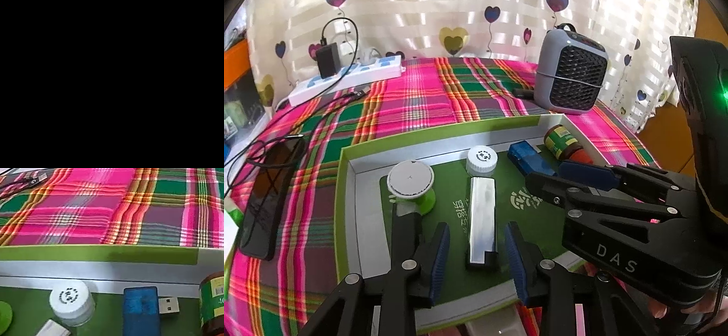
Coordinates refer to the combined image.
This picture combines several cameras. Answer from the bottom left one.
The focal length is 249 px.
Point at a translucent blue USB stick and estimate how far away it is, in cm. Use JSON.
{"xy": [142, 327], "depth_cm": 14.0}
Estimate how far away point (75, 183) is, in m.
0.30
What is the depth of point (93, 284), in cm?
18.2
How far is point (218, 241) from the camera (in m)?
0.20
